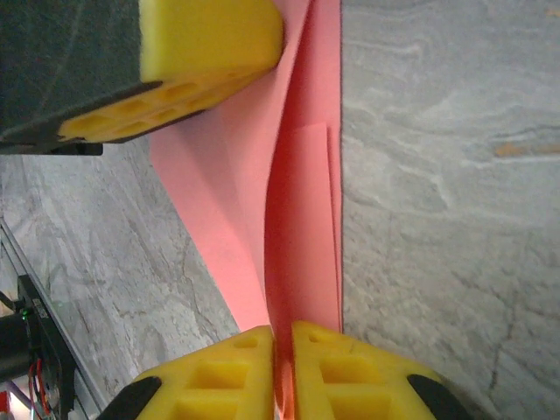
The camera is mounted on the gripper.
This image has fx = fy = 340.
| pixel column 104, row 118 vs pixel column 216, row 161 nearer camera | pixel column 104, row 118 |
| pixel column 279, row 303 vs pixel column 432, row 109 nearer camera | pixel column 432, row 109 |
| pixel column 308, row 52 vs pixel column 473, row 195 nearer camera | pixel column 473, row 195 |
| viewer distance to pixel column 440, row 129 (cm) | 7 |
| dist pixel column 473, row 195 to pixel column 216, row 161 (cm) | 8 |
